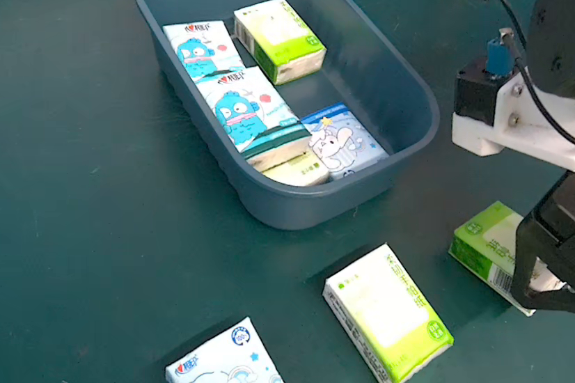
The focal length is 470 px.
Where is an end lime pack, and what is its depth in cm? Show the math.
Location: (392, 324)
Edge pixels: (352, 340), (421, 292)
Span in the image = sqrt((421 - 352)^2 + (340 - 292)^2) = 84 px
Actual span ≈ 5.1 cm
Depth = focal length * actual span / span in the image = 470 * 5.1 / 84 = 28.5 cm
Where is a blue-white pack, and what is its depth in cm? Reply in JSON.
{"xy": [345, 147], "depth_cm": 34.8}
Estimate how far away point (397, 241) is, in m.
0.344
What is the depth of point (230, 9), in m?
0.428
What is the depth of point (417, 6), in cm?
50.6
